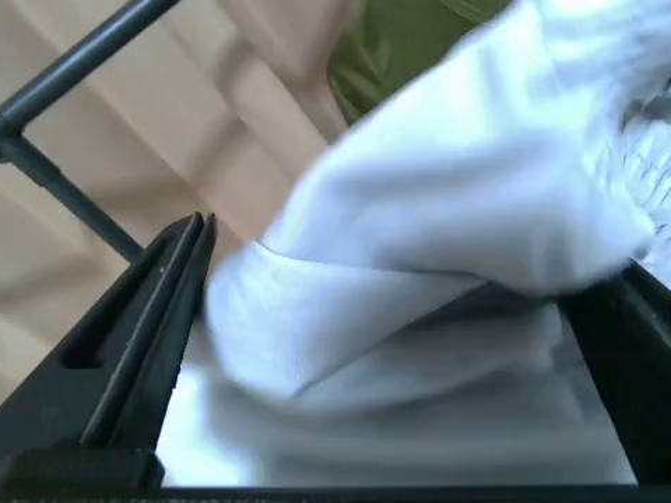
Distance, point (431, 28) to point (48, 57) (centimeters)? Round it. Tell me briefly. A string stretched from point (431, 28) to point (48, 57) would measure 44 centimeters.
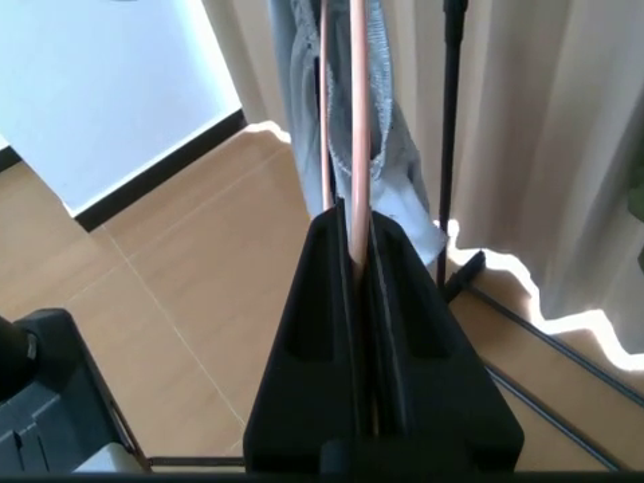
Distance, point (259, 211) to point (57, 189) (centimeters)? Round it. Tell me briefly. A string stretched from point (259, 211) to point (57, 189) would measure 78 centimeters.
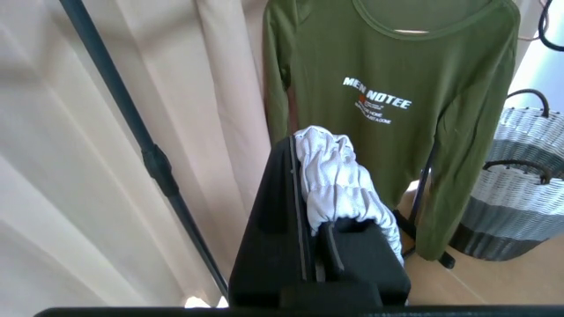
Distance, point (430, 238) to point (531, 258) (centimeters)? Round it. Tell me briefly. A string stretched from point (430, 238) to point (531, 258) would measure 58 centimeters.
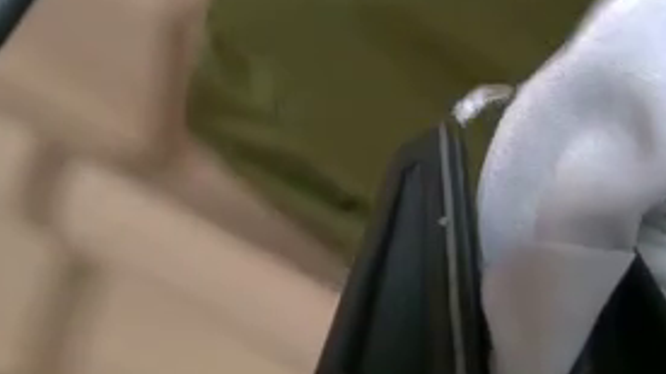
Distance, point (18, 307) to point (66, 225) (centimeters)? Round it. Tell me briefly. A string stretched from point (18, 307) to point (66, 225) would measure 11 centimeters.
